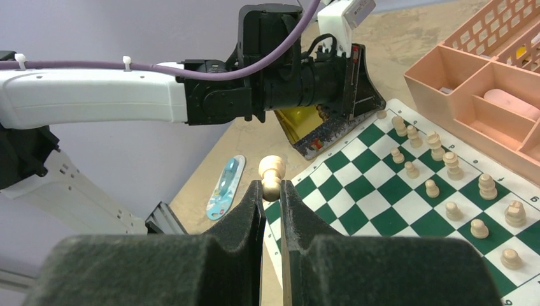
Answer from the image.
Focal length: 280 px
**what's the real distance the pale pawn seen at x=270, y=169 to the spot at x=369, y=152**
0.345 m

**From where this photo was taken, how far away is the pale pawn seen at x=270, y=169?**
0.153 m

**Distance of the spot at x=62, y=206 relative to the spot at x=73, y=127?**
0.345 m

**Is the spot at x=369, y=152 farther from the camera than the spot at x=309, y=77, or is it the other way around?**
the spot at x=369, y=152

**Give me the depth of the spot at x=73, y=127.**
0.617 m

**I need to know: is the spot at x=62, y=206 nearer the camera than the spot at x=228, y=177 is?**
yes

**Estimate the distance between the camera and the spot at x=511, y=134.**
0.328 m

